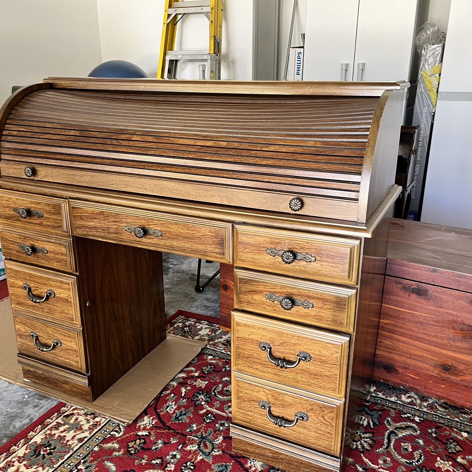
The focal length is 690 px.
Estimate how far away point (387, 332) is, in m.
2.242
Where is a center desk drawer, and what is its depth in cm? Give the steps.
Pixel: (153, 229)
Opposite edges: (72, 215), (229, 244)
Span in pixels = √((229 - 72)² + (244 - 215)²) = 160 px
Actual span ≈ 46.1 cm
Distance = focal length · actual span / span in pixels = 690 · 46.1 / 160 = 198.8 cm
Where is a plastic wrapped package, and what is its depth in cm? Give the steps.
Pixel: (425, 103)
Opposite edges: (415, 219), (432, 24)
Span in pixels = √((432 - 415)² + (219 - 24)²) = 196 px
Actual span ≈ 99.2 cm
Distance = focal length · actual span / span in pixels = 690 · 99.2 / 196 = 349.2 cm
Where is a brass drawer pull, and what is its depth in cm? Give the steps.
Pixel: (283, 361)
Opposite edges: (259, 348), (309, 361)
Span in pixels = √((309 - 259)² + (361 - 348)²) = 52 px
Actual span ≈ 14.5 cm
Distance = focal length · actual span / span in pixels = 690 · 14.5 / 52 = 192.4 cm
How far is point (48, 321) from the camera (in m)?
2.227
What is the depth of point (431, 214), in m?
3.452
